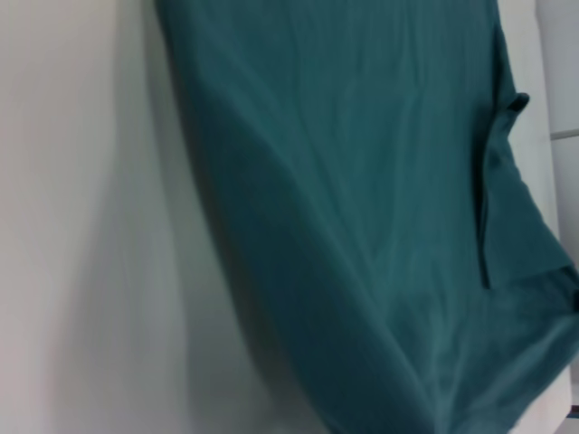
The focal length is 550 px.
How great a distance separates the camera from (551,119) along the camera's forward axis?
2.782 feet

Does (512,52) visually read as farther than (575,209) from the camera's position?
No

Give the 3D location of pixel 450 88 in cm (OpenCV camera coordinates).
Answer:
(14.3, -11.3, 47.3)

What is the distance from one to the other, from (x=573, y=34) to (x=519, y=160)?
0.323m

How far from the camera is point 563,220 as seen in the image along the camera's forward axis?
828mm

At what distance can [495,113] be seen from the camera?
57.3 centimetres

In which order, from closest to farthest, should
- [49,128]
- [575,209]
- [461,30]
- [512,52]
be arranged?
[49,128] < [461,30] < [512,52] < [575,209]

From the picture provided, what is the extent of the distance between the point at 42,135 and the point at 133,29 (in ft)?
0.209

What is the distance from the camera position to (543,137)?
0.799m

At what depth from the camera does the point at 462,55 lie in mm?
507

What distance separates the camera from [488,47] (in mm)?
581

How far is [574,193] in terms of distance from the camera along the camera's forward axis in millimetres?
820

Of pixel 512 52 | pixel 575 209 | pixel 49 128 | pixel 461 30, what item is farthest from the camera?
pixel 575 209

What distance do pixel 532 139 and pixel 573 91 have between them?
0.167 m

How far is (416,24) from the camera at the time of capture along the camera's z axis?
416 millimetres

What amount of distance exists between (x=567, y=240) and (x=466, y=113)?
42.6cm

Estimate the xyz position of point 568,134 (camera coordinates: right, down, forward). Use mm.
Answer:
(426, -129, 832)

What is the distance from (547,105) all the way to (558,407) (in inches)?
17.47

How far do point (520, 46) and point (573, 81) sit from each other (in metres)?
0.160

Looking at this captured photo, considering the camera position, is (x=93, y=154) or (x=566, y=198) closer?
(x=93, y=154)

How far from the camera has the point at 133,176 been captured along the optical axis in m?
0.220

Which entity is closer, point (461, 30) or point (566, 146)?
point (461, 30)

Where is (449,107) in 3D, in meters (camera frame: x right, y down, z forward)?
(0.139, -0.096, 0.465)
